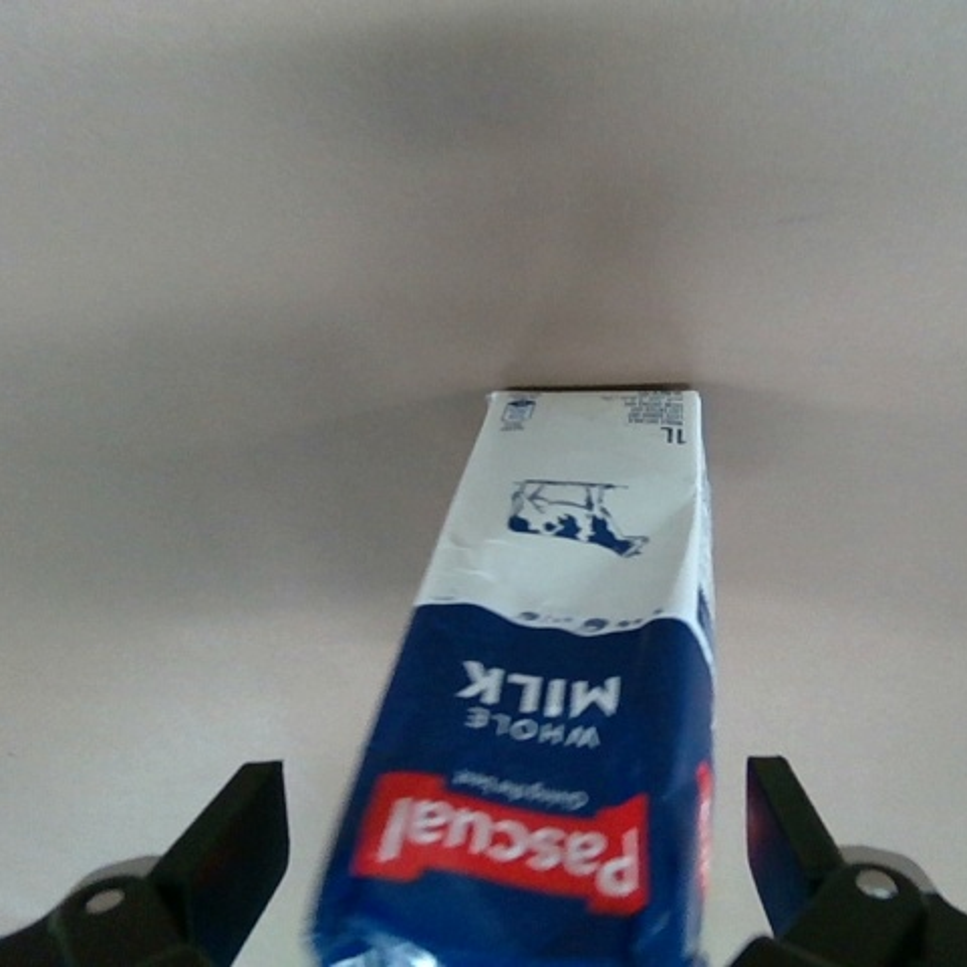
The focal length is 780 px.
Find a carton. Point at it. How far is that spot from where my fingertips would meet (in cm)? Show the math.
Where the fingertips would meet: at (517, 770), depth ≈ 16.4 cm
Carton: at (542, 744), depth ≈ 16.5 cm
Ahead = object depth - fingertip depth = 16.5 - 16.4 = 0.1 cm
Right of the fingertips ≈ 0.5 cm
Down from the fingertips ≈ -0.5 cm
Distance = √(ahead² + right² + down²) = √(0.1² + 0.5² + (-0.5)²) = 0.7 cm
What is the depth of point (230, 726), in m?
0.41
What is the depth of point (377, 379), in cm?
28.3
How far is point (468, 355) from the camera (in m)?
0.28
